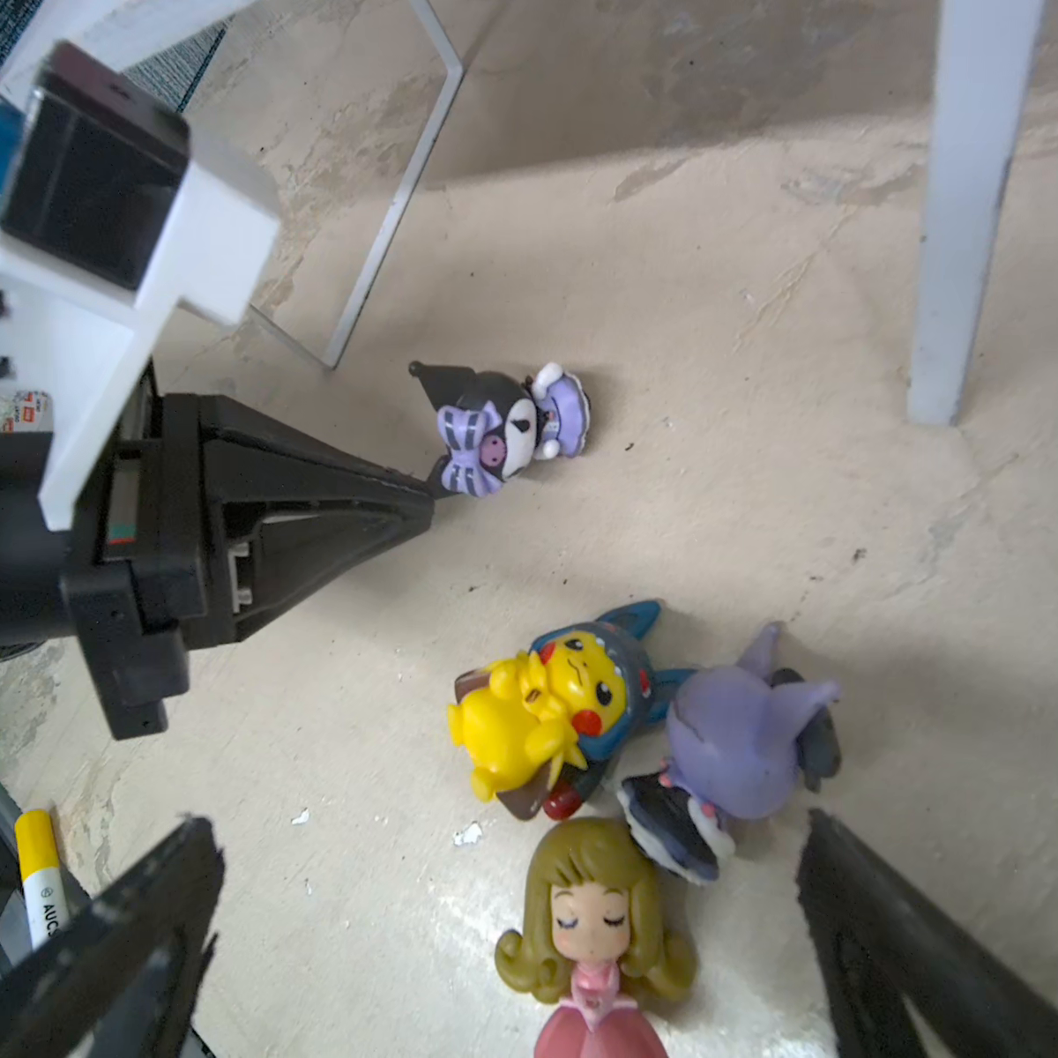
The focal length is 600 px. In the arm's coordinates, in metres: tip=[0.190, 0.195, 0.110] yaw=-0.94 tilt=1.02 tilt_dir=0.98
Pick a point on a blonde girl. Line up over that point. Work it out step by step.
Blonde girl: at (589, 924)
Spot straight below the gripper: (642, 851)
Offset right in the image ≈ -0.014 m
Offset up in the image ≈ -0.016 m
Image right, in the arm's axes = (cos(yaw), sin(yaw)) = (cos(-0.94), sin(-0.94)) = (0.590, -0.808)
Image up, in the arm's axes = (-sin(yaw), cos(yaw)) = (0.808, 0.590)
Move = offset right · image right + offset up · image up = -0.014 · (0.590, -0.808) + (-0.016) · (0.808, 0.590) = (-0.021, 0.002) m
Target = tip + move = (0.190, 0.195) + (-0.021, 0.002) = (0.169, 0.197) m
Distance to move = √((-0.021)² + 0.002²) = 0.021 m
Lined up to begin with (within 0.02 m)? 0.021 ≥ 0.02, so no
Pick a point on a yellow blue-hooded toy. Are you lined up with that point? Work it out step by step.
Yellow blue-hooded toy: at (545, 715)
Spot straight below the gripper: (642, 851)
Offset right in the image ≈ -0.020 m
Offset up in the image ≈ 0.031 m
Image right, in the arm's axes = (cos(yaw), sin(yaw)) = (cos(-0.94), sin(-0.94)) = (0.590, -0.808)
Image up, in the arm's axes = (-sin(yaw), cos(yaw)) = (0.808, 0.590)
Move = offset right · image right + offset up · image up = -0.020 · (0.590, -0.808) + 0.031 · (0.808, 0.590) = (0.013, 0.034) m
Target = tip + move = (0.190, 0.195) + (0.013, 0.034) = (0.203, 0.229) m
Distance to move = √(0.013² + 0.034²) = 0.036 m
Lined up (within 0.02 m)? 0.036 ≥ 0.02, so no
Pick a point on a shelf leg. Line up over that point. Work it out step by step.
Shelf leg: at (957, 210)
Spot straight below the gripper: (642, 851)
Offset right in the image ≈ 0.089 m
Offset up in the image ≈ 0.100 m
Image right, in the arm's axes = (cos(yaw), sin(yaw)) = (cos(-0.94), sin(-0.94)) = (0.590, -0.808)
Image up, in the arm's axes = (-sin(yaw), cos(yaw)) = (0.808, 0.590)
Move = offset right · image right + offset up · image up = 0.089 · (0.590, -0.808) + 0.100 · (0.808, 0.590) = (0.133, -0.013) m
Target = tip + move = (0.190, 0.195) + (0.133, -0.013) = (0.323, 0.182) m
Distance to move = √(0.133² + (-0.013)²) = 0.134 m
Lined up to begin with (within 0.02 m)? 0.134 ≥ 0.02, so no
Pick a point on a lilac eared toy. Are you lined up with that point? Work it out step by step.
Lilac eared toy: at (737, 741)
Spot straight below the gripper: (642, 851)
Offset right in the image ≈ 0.028 m
Offset up in the image ≈ 0.022 m
Image right, in the arm's axes = (cos(yaw), sin(yaw)) = (cos(-0.94), sin(-0.94)) = (0.590, -0.808)
Image up, in the arm's axes = (-sin(yaw), cos(yaw)) = (0.808, 0.590)
Move = offset right · image right + offset up · image up = 0.028 · (0.590, -0.808) + 0.022 · (0.808, 0.590) = (0.034, -0.010) m
Target = tip + move = (0.190, 0.195) + (0.034, -0.010) = (0.224, 0.185) m
Distance to move = √(0.034² + (-0.010)²) = 0.035 m
Lined up (within 0.02 m)? 0.035 ≥ 0.02, so no
